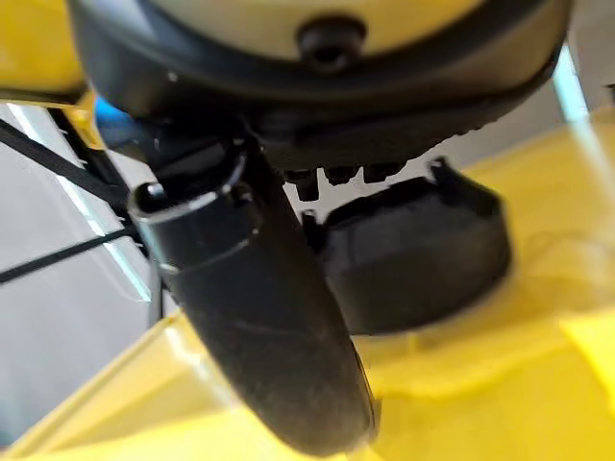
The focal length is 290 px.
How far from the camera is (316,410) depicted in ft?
0.221

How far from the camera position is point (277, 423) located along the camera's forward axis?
0.224ft

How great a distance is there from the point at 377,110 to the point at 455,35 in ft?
0.051

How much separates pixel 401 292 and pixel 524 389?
0.060 metres

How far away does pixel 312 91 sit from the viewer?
0.049m

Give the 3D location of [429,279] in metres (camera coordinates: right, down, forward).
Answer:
(0.061, 0.020, 0.143)

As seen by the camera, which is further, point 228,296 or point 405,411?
point 405,411

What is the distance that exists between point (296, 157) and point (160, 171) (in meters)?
0.030

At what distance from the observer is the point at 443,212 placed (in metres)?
0.166

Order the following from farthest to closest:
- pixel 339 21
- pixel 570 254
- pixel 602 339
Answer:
1. pixel 570 254
2. pixel 602 339
3. pixel 339 21

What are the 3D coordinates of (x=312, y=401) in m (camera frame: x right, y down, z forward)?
(0.002, 0.037, 0.066)

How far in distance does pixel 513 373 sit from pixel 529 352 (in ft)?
0.038

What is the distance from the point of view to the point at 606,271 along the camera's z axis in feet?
0.419

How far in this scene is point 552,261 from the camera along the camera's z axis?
15.0 centimetres

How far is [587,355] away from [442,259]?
0.062 m

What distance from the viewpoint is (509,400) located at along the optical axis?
0.098m

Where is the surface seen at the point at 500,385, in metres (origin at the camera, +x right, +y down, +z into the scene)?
(0.070, 0.053, 0.104)

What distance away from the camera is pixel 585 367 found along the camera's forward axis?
0.096 m

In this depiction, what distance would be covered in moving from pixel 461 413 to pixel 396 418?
0.022 meters

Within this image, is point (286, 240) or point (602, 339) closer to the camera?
point (286, 240)

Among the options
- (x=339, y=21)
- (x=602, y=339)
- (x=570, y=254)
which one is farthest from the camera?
(x=570, y=254)

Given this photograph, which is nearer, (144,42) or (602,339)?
(144,42)

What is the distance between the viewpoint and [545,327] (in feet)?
0.381
